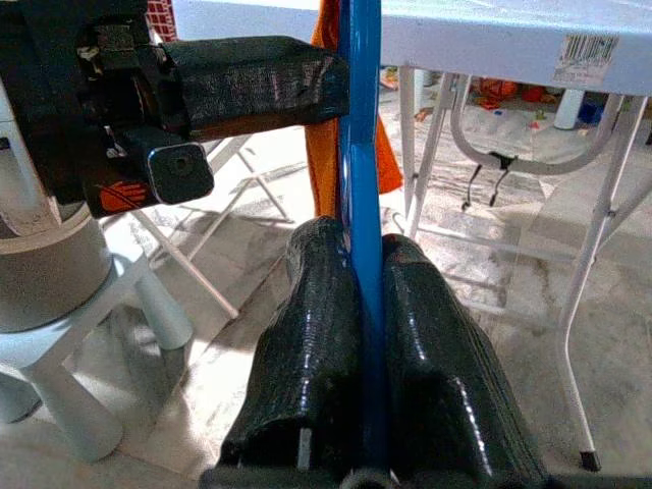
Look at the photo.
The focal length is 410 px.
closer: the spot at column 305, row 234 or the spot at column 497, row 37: spot at column 305, row 234
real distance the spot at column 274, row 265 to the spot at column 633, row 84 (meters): 0.95
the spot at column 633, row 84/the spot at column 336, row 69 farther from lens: spot at column 633, row 84
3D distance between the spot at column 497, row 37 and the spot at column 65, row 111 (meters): 0.33
